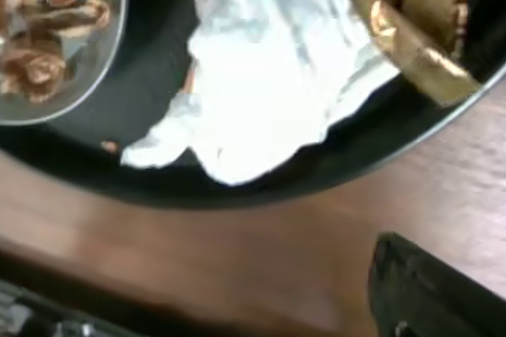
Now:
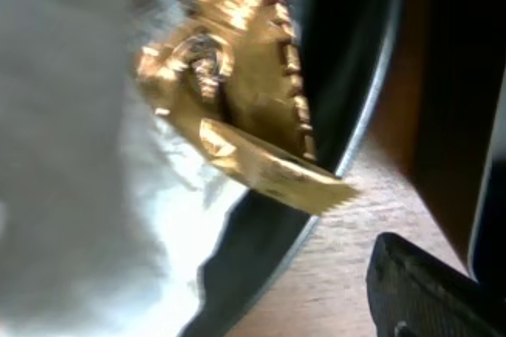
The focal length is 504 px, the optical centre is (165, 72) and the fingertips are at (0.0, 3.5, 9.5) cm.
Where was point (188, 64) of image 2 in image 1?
out of view
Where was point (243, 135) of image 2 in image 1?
[404, 20]
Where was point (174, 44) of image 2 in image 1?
out of view
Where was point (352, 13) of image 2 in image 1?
out of view
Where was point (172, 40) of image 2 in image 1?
out of view
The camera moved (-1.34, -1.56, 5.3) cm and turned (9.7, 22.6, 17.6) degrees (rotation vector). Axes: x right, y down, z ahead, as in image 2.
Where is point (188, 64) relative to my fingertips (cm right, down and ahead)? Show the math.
Match in image 1: out of view, so can't triangulate
Depth by eye ≈ 11.6 cm
Right of the camera = (x − centre x) × depth ÷ focal length = (188 − 165) × 11.6 ÷ 504 = 0.5 cm
Down from the camera = (y − centre y) × depth ÷ focal length = (64 − 72) × 11.6 ÷ 504 = -0.2 cm
From the fingertips = (right, down, depth) − fingertips = (0.5, -0.2, 11.6) − (0.0, 3.5, 9.5) = (0.5, -3.7, 2.1) cm
Would closing now pinch that exact spot? no
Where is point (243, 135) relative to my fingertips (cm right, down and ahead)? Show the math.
Match in image 1: (404, 20)
Lens distortion: small
Without the rotation = (404, 20) rotated by (-9.7, -22.6, -17.6) degrees = (179, 72)
Parallax in x = 179 − 243 = -64 px
Pixels from centre = 179 − 165 = 14 px
Depth = (focal length × move right − pixels from centre × move ahead) ÷ parallax = (504 × (-1.34) − 14 × 5.3) ÷ (-64) = (-675.36 − 74.2) ÷ (-64) = -749.56 ÷ (-64) = 11.7 cm
Right of the camera = (x − centre x) × depth ÷ focal length = (243 − 165) × 11.7 ÷ 504 = 1.8 cm
Down from the camera = (y − centre y) × depth ÷ focal length = (135 − 72) × 11.7 ÷ 504 = 1.5 cm
From the fingertips = (right, down, depth) − fingertips = (1.8, 1.5, 11.7) − (0.0, 3.5, 9.5) = (1.8, -2.0, 2.2) cm
Would closing now pinch that exact spot? no
